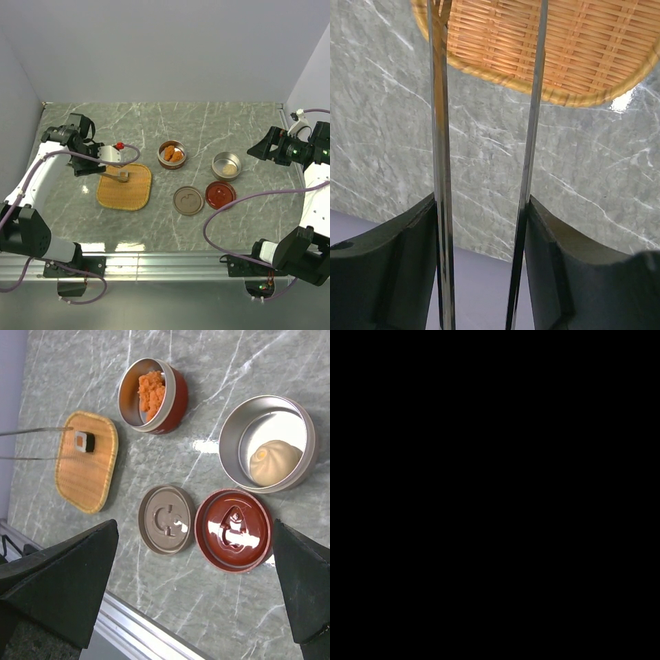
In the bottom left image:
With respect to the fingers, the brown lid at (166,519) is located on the left.
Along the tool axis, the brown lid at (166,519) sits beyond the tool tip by 7.0 in.
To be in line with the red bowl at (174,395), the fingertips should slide 1.6 in to the left.
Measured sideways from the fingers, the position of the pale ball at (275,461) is 3.4 in to the right.
